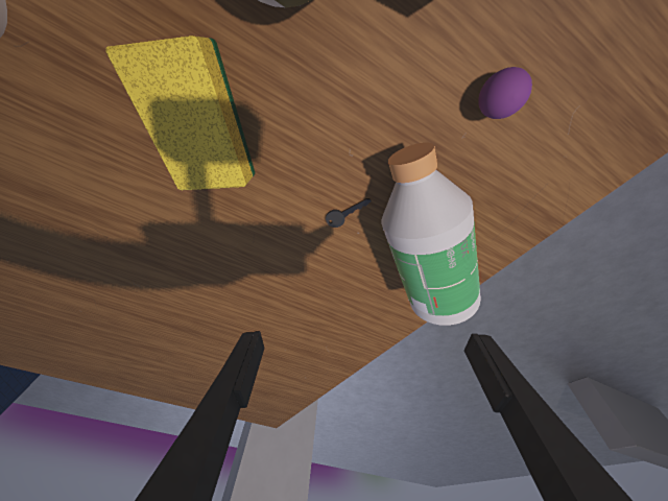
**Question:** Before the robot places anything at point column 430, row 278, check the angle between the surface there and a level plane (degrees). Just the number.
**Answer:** 16

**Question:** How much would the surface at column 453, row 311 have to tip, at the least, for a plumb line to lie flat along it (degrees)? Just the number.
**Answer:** 85

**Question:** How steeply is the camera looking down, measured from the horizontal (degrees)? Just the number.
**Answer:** 51

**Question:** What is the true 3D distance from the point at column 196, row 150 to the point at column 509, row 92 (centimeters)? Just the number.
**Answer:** 20.7

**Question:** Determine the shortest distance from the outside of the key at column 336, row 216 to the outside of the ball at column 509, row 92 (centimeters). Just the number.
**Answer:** 9.8

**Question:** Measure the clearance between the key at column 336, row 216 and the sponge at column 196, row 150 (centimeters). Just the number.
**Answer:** 7.3

